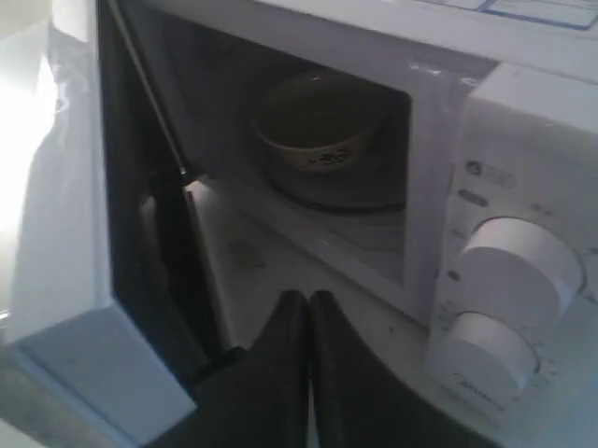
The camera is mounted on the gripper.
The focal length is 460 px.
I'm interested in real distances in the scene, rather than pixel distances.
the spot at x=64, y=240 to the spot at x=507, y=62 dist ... 17.2 cm.
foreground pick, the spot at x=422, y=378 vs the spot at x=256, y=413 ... The spot at x=256, y=413.
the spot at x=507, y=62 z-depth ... 17.7 cm.
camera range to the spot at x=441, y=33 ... 20.1 cm.
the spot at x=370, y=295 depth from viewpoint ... 41.6 cm.
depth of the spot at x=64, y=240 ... 15.2 cm.
